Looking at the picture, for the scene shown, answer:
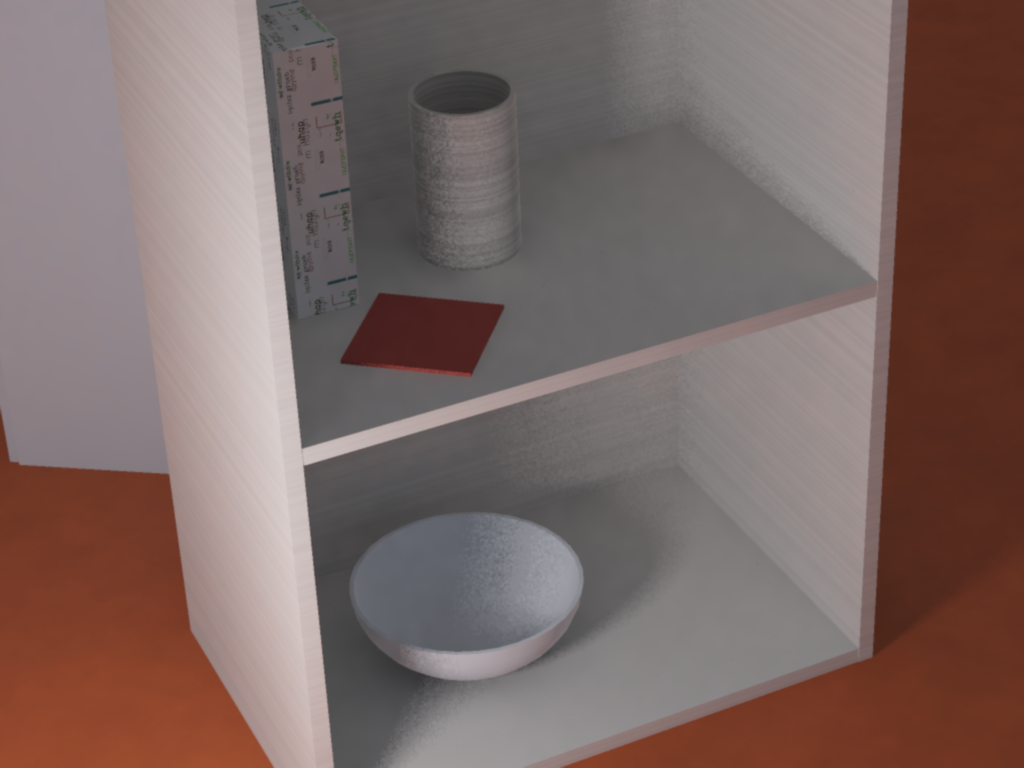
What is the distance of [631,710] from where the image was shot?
1.622 metres

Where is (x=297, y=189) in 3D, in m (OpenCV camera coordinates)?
(-0.128, -0.116, 1.451)

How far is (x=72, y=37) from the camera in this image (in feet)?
5.589

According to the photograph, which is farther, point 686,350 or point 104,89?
point 104,89

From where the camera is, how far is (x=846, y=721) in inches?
63.86

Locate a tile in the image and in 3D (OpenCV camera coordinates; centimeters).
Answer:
(423, 334), at (-5.4, -3.0, 147.2)

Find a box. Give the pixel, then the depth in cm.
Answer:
(308, 158), 144.4 cm

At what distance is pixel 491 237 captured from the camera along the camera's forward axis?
1.532 metres

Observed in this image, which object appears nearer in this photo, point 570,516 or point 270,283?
point 270,283

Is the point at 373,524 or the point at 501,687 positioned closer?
the point at 501,687

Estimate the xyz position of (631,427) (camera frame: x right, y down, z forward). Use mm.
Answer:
(90, 33, 1824)

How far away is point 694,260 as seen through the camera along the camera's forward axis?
154.1 centimetres

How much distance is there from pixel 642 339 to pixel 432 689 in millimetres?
327

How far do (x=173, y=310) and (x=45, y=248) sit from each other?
1.044 feet

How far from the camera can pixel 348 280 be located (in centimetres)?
149.8

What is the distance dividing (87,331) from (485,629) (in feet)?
1.300

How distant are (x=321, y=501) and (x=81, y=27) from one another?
0.373 m

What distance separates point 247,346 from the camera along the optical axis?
1.379 m

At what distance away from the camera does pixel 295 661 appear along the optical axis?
4.835 feet
